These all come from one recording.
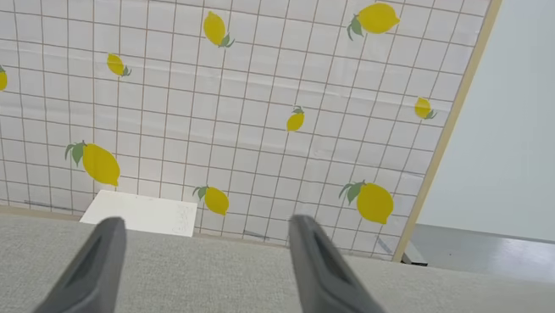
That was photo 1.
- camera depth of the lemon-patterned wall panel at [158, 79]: 77.7 cm
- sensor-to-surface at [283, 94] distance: 81.7 cm
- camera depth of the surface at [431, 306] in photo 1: 34.9 cm
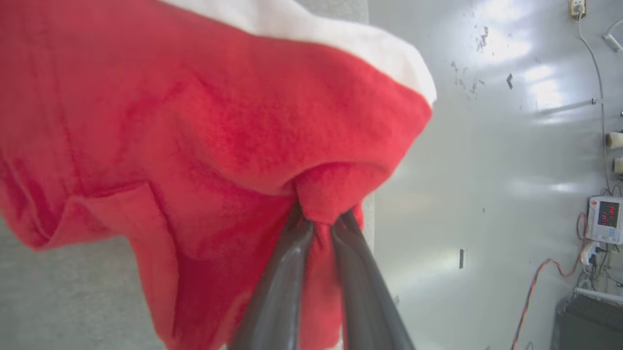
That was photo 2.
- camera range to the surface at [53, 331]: 10.8 cm
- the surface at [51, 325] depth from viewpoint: 10.7 cm
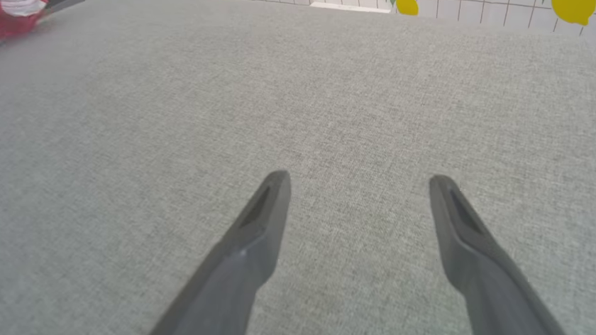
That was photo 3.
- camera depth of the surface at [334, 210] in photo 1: 91.9 cm
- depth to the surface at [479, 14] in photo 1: 81.4 cm
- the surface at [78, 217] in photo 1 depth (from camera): 86.1 cm
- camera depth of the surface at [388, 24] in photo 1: 79.9 cm
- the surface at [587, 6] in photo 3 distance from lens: 55.8 cm
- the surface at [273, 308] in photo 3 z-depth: 13.2 cm
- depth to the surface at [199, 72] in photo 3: 26.5 cm
